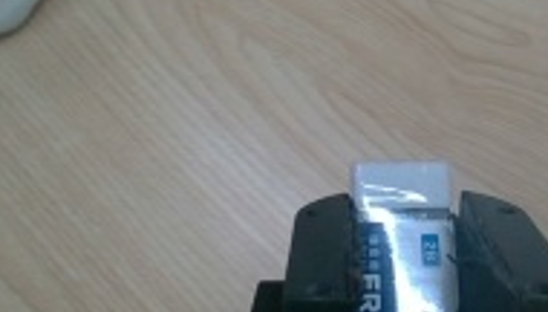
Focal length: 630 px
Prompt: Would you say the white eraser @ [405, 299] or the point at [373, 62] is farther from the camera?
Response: the point at [373, 62]

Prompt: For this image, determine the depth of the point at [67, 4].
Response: around 23.7 centimetres

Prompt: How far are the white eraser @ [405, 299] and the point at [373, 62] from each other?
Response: around 12.0 centimetres

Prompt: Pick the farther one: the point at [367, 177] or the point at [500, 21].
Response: the point at [500, 21]

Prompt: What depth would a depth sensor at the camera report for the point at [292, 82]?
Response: around 19.8 centimetres

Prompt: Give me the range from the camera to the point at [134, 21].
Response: around 22.5 centimetres

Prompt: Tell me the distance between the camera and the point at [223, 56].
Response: around 20.9 centimetres

